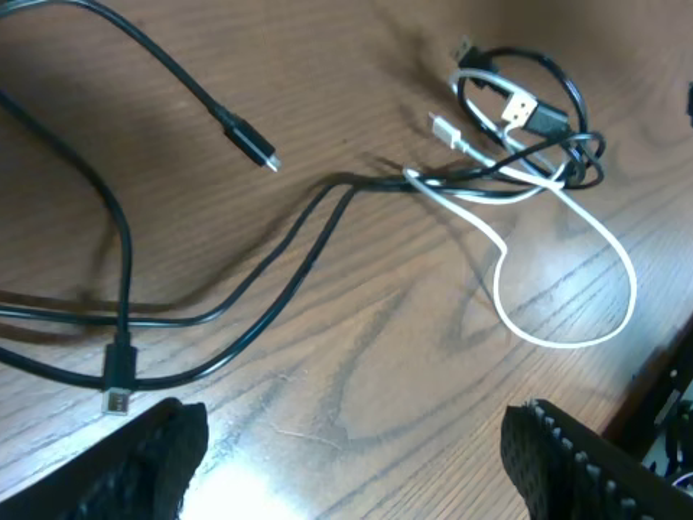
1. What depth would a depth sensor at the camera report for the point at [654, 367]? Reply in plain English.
Its depth is about 41.7cm.
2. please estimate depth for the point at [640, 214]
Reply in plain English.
About 42.4cm.
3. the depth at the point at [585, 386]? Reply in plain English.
Estimated at 35.5cm.
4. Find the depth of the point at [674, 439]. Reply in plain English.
It's about 35.7cm away.
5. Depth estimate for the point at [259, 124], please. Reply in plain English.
22.4cm or so.
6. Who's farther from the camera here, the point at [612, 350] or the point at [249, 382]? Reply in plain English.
The point at [612, 350] is farther.
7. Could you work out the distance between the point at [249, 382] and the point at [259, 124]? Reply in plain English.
roughly 11.9cm
